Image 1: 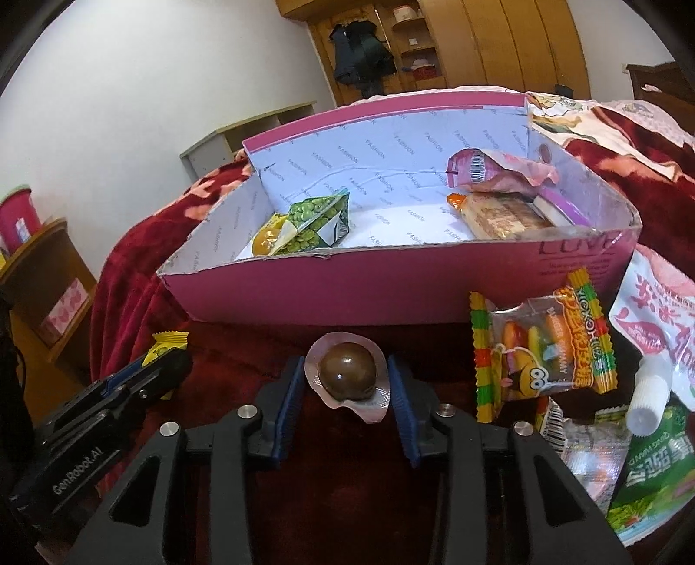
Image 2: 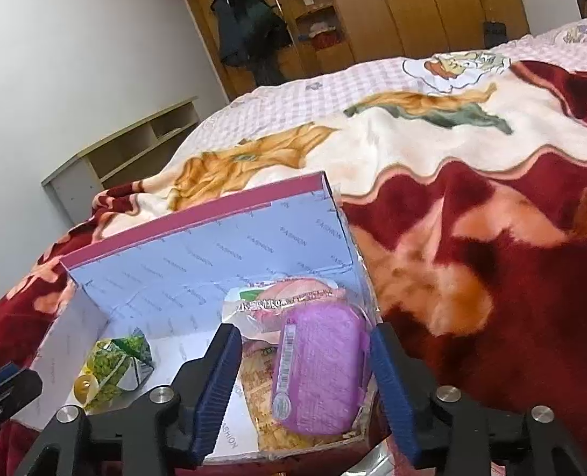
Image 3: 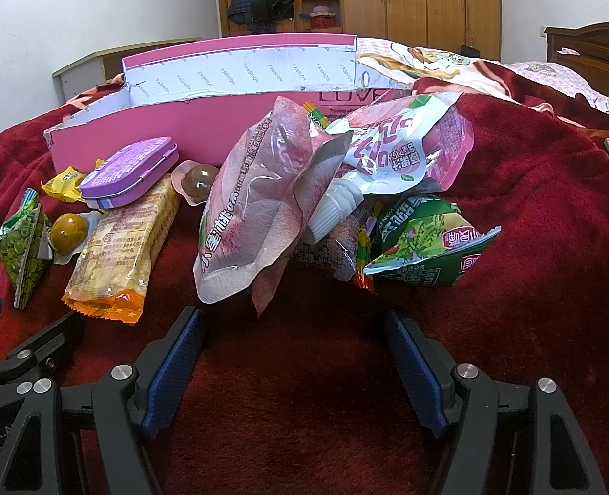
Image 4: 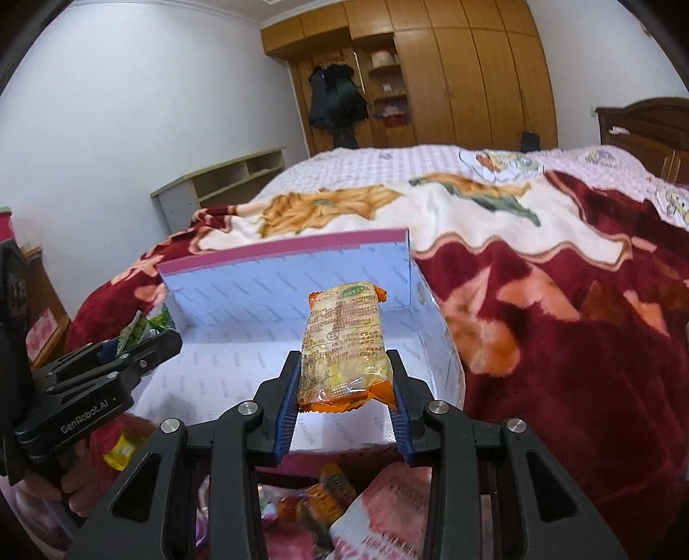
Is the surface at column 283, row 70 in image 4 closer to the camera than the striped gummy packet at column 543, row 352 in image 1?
nope
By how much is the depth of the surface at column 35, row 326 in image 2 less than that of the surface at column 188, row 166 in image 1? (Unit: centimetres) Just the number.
95.7
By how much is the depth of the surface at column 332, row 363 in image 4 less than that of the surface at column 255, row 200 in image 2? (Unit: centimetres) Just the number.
11.5
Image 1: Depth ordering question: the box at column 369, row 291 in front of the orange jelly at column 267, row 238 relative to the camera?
yep
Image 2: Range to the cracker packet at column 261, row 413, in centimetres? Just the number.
15.1
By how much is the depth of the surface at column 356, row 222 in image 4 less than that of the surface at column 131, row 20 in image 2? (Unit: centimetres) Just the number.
158.9
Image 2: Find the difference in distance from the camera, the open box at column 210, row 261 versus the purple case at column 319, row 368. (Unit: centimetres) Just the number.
15.0
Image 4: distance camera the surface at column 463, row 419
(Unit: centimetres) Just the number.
6.9
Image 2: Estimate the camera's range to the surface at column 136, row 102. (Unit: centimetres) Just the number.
205.9
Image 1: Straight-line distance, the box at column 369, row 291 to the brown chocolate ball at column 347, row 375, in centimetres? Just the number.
3.6
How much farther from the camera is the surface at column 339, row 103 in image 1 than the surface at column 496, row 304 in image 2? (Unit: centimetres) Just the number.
271.2
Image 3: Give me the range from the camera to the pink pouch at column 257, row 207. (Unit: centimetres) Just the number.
8.9
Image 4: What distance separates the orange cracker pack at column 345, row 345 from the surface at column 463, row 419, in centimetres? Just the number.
6.3
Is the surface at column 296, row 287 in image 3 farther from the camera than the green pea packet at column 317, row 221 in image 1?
nope
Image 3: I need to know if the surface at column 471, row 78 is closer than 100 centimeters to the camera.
yep
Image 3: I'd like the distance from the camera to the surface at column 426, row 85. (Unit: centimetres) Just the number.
29.5
